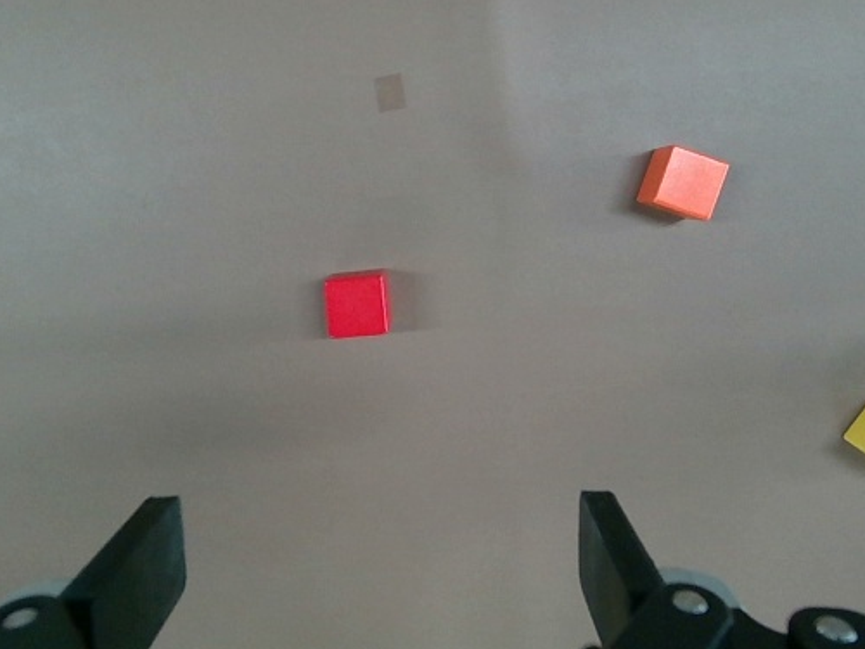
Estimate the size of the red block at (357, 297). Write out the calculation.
Actual size ≈ 5.3 cm
Opposite edges: (355, 271), (360, 337)
Apparent size = √((360 − 355)² + (337 − 271)²) = 66 px
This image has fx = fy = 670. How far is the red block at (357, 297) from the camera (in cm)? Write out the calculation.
Distance from the camera = focal length × actual size / apparent size = 670 × 5.3 / 66 = 53.8 cm
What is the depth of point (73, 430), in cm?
59.8
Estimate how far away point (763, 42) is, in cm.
57.0
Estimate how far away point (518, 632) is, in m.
0.620
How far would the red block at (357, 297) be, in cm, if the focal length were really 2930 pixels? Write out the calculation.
Distance from the camera = focal length × actual size / apparent size = 2930 × 5.3 / 66 = 235.3 cm
